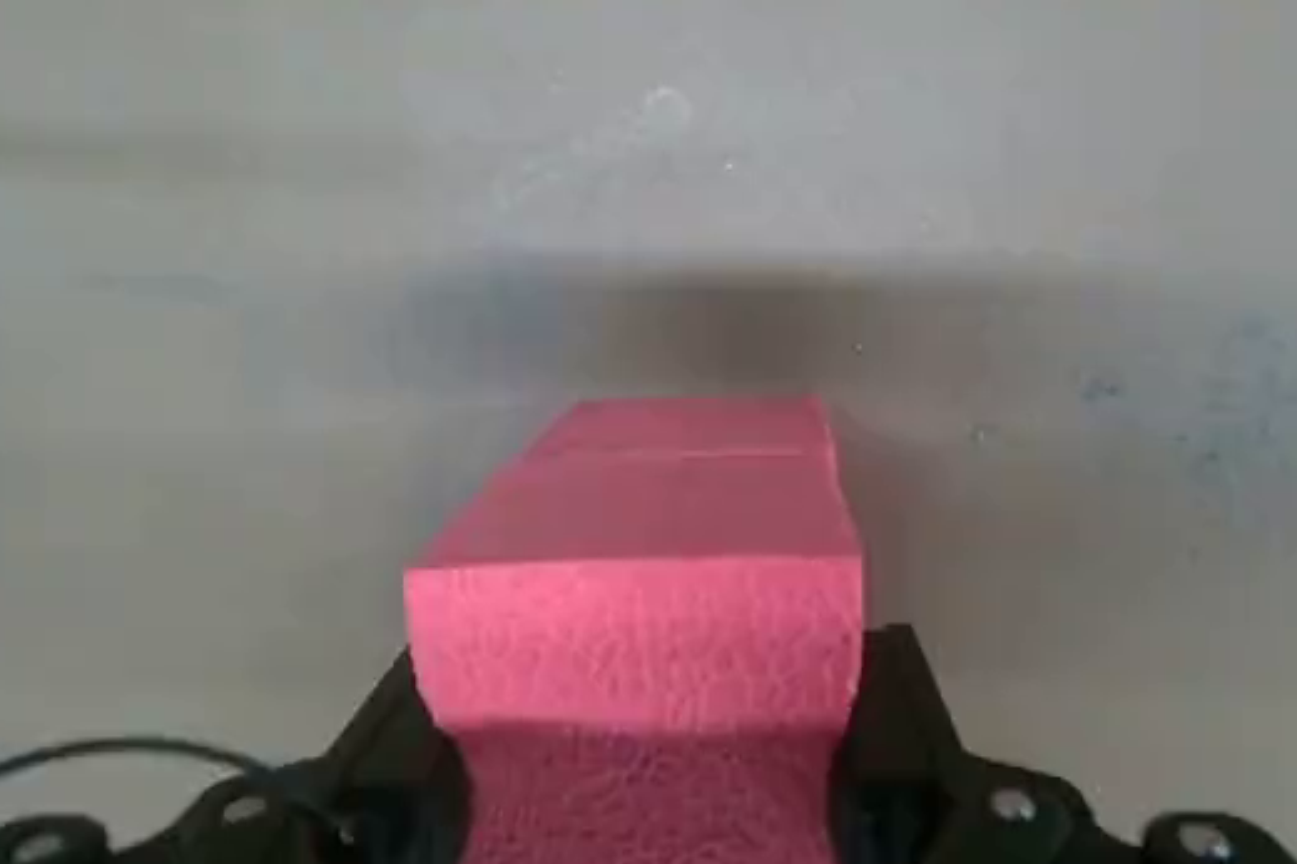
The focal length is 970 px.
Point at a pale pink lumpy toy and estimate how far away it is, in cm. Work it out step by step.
Position in the image: (636, 611)
Edges: (416, 672), (857, 672)
Size in the image = 857 − 416 = 441 px
Physical size ≈ 5.3 cm
Depth = focal length × physical size ÷ size in the image = 970 × 5.3 ÷ 441 = 11.7 cm
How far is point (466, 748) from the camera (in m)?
0.116
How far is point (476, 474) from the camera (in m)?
0.249
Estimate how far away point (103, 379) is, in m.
0.247
